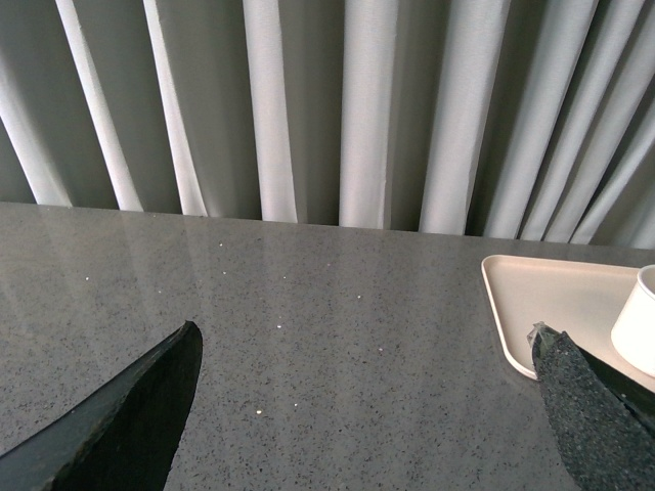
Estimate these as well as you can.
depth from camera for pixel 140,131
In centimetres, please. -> It's about 64.0 centimetres away.
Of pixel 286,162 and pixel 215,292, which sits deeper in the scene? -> I'd go with pixel 286,162.
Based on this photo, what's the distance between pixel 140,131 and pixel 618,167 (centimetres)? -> About 70.4 centimetres apart.
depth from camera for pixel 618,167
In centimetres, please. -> 55.6 centimetres, roughly.
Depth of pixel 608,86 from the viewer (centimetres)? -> Estimated at 49.6 centimetres.
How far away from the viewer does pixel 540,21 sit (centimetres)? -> It's 48.8 centimetres away.
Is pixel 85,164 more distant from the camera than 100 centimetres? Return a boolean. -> false
